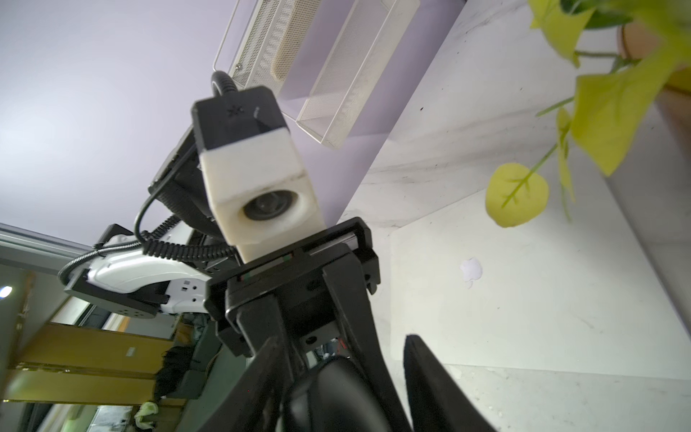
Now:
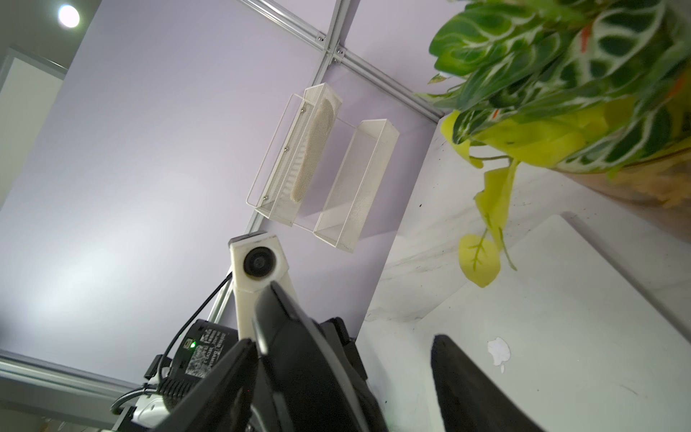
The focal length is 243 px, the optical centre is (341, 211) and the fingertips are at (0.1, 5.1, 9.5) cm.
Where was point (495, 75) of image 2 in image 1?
out of view
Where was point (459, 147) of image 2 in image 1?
[567, 23]
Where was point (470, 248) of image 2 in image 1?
[509, 181]
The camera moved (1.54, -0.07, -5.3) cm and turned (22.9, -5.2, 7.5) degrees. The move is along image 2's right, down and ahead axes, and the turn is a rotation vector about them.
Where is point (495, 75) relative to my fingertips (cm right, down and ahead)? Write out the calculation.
Same point in image 1: out of view, so can't triangulate
Estimated depth ≈ 13.7 cm
Right of the camera ≈ 8.7 cm
Down from the camera ≈ -7.1 cm
From the fingertips = (right, down, depth) - fingertips = (8.7, -7.1, 13.7) - (0.1, 5.1, 9.5) = (8.6, -12.2, 4.2) cm
Would the fingertips close on that exact spot? no
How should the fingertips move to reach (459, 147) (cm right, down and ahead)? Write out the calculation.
Same point in image 1: (567, 23)
Lens distortion: small
Corrected for the turn = (567, 23) rotated by (-22.9, 5.2, -7.5) degrees = (539, 115)
Shift in x = 539 - 459 = 80 px
Pixels from centre = 539 - 341 = 198 px
Depth = (focal length × move right - pixels from centre × move ahead) / shift = (243 × 1.54 - 198 × (-5.3)) / 80 = (374.22 - (-1049.4)) / 80 = 1423.62 / 80 = 17.8 cm
Right of the camera ≈ 8.7 cm
Down from the camera ≈ -4.3 cm
From the fingertips = (right, down, depth) - fingertips = (8.7, -4.3, 17.8) - (0.1, 5.1, 9.5) = (8.6, -9.4, 8.3) cm
Would the fingertips close on that exact spot? no
